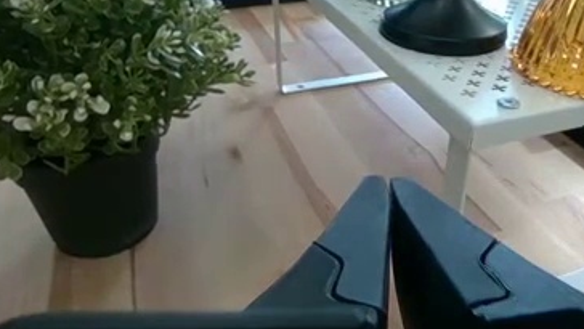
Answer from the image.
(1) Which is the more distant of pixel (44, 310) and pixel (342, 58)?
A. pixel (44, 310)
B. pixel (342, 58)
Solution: B. pixel (342, 58)
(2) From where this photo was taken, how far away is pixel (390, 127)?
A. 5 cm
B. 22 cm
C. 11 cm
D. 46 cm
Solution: D. 46 cm
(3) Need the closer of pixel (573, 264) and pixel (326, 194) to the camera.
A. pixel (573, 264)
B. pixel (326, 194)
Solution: A. pixel (573, 264)
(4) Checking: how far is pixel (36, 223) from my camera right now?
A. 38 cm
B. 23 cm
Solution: A. 38 cm
